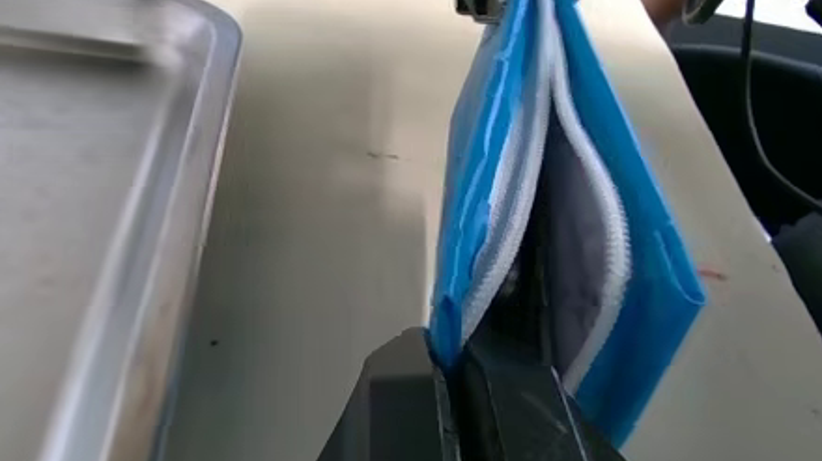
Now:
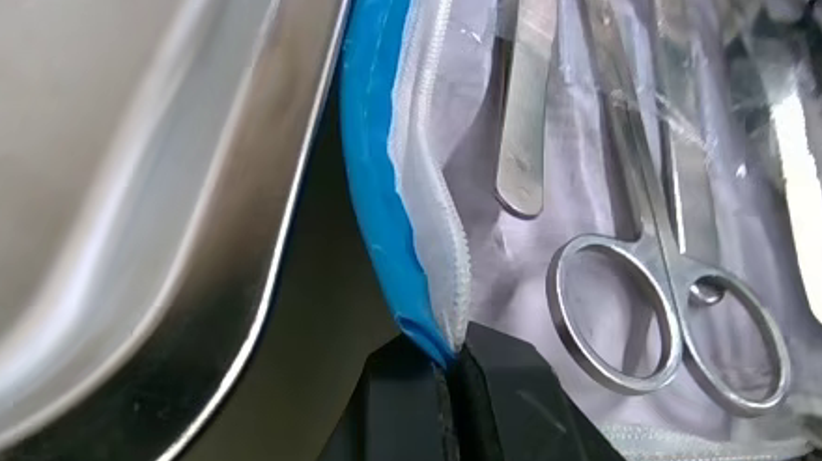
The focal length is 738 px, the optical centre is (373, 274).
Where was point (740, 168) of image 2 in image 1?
hidden
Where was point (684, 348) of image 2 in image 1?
out of view
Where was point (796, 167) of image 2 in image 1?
hidden
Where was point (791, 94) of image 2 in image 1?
hidden
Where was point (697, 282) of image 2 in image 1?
hidden
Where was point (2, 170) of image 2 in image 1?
out of view
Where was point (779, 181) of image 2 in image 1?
hidden
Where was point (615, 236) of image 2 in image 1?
hidden
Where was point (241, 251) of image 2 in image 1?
out of view
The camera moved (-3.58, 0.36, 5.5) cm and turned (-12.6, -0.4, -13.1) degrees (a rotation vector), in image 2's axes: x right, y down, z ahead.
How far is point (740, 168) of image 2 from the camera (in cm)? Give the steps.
Same point in image 1: hidden, so can't triangulate
Depth ~ 15.1 cm
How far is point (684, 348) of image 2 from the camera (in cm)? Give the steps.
Same point in image 1: out of view, so can't triangulate
Depth ~ 11.8 cm
